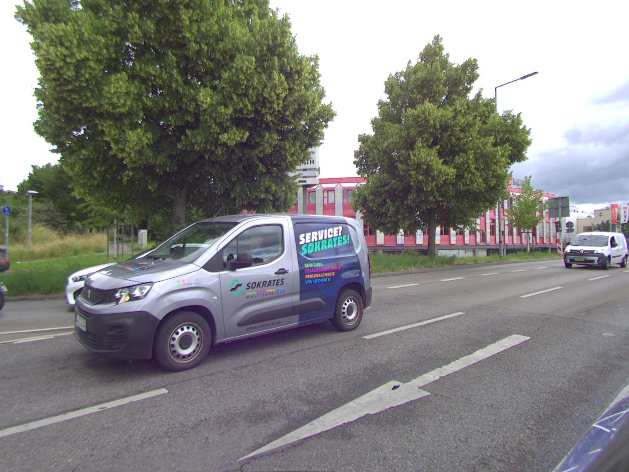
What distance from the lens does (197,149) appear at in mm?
12132

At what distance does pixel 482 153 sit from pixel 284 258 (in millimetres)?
16928

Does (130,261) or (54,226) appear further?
(54,226)

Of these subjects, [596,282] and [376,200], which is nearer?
[596,282]

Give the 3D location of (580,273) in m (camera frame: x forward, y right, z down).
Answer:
(15.58, 10.17, 1.40)

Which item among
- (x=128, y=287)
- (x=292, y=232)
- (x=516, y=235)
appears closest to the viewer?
(x=128, y=287)

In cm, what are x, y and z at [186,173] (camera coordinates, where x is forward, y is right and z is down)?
(1325, -443, -208)

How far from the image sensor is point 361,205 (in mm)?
22636

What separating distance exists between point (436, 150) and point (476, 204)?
6.14 meters

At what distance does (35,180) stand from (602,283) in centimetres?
5166

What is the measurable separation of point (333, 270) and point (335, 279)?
143 mm

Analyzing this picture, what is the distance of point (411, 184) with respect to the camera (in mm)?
20687

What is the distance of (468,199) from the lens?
21.6 meters

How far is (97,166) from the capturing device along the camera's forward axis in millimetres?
11705

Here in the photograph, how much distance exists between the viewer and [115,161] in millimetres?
11904

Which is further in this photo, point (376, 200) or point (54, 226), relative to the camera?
point (54, 226)

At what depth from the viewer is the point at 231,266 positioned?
473cm

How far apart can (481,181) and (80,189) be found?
670 inches

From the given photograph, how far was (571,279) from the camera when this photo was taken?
44.7 feet

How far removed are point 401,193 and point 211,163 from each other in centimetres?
1125

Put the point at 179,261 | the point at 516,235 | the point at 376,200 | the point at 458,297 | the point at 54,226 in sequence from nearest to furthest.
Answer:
the point at 179,261 → the point at 458,297 → the point at 376,200 → the point at 54,226 → the point at 516,235

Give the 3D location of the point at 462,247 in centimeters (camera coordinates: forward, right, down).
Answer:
(4565, 1685, 122)

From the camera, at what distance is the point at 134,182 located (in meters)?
13.6
